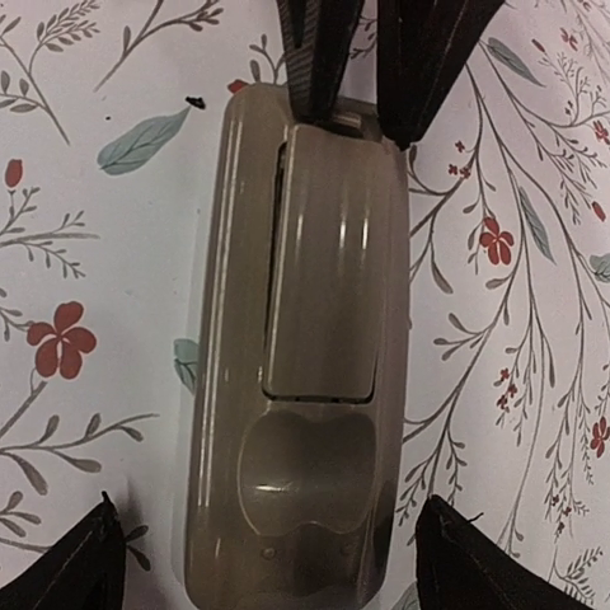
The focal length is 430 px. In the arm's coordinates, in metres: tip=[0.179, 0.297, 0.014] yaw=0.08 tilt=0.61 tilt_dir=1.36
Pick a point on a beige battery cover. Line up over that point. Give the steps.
Beige battery cover: at (305, 336)
Going straight down, the gripper lands at: (269, 523)
Error right in the image ≈ 0.006 m
Error up in the image ≈ 0.044 m
Image right, in the arm's axes = (cos(yaw), sin(yaw)) = (cos(0.08), sin(0.08)) = (0.997, 0.080)
Image up, in the arm's axes = (-sin(yaw), cos(yaw)) = (-0.080, 0.997)
Move = error right × image right + error up × image up = 0.006 × (0.997, 0.080) + 0.044 × (-0.080, 0.997) = (0.002, 0.044) m
New position = tip + move = (0.179, 0.297) + (0.002, 0.044) = (0.181, 0.341) m
Distance to move = √(0.002² + 0.044²) = 0.044 m
Lined up before moving (within 0.02 m)? 0.044 ≥ 0.02, so no
